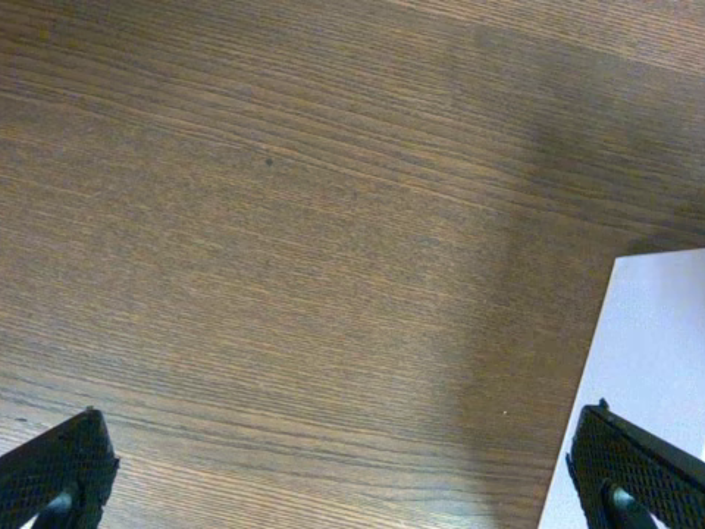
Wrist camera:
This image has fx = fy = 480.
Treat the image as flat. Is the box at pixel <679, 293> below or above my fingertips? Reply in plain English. The box at pixel <679, 293> appears above the fingertips in the image.
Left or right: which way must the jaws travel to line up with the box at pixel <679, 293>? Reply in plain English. Relative to the gripper, the box at pixel <679, 293> is on the right.
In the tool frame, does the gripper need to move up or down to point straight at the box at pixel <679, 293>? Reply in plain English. For pointing at the box at pixel <679, 293>, the required vertical shift in the tool frame is down.
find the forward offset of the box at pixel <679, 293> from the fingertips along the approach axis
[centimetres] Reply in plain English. The axial distance from the jaws to the box at pixel <679, 293> is 11.2 cm.
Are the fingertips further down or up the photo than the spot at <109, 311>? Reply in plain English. The fingertips are further down in the photo.
